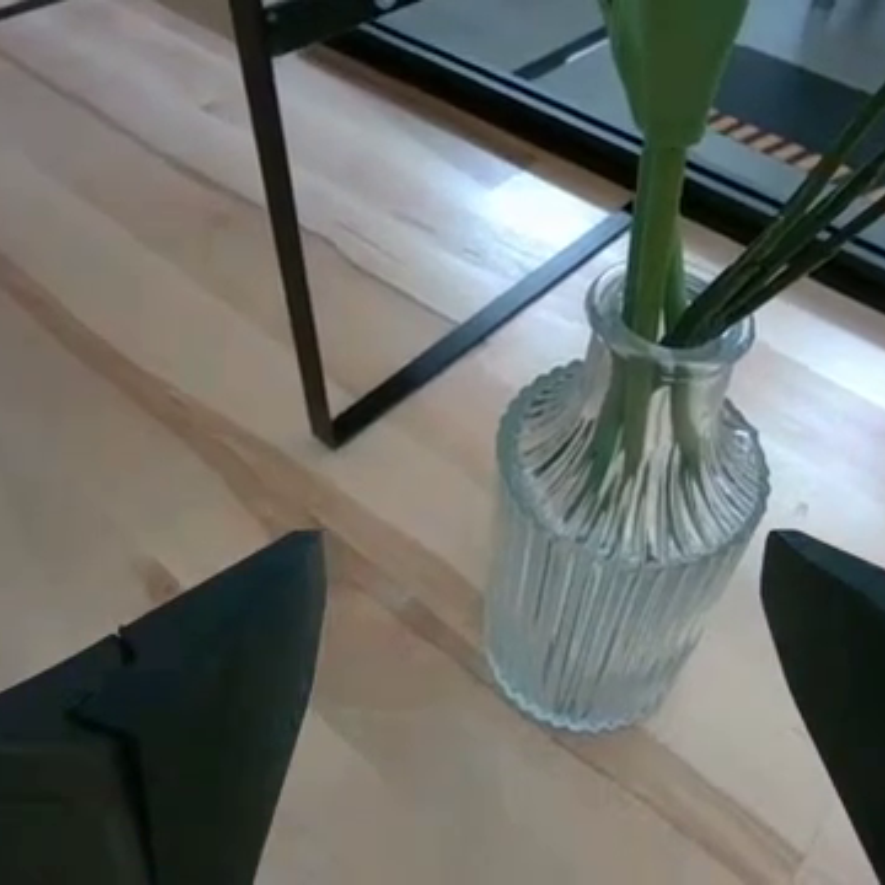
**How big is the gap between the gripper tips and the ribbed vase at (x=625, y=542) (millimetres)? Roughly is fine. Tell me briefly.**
Around 53 mm, I'd say.

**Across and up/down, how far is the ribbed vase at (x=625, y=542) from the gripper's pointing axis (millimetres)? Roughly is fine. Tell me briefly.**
Shift 16 mm to the right and 20 mm down.

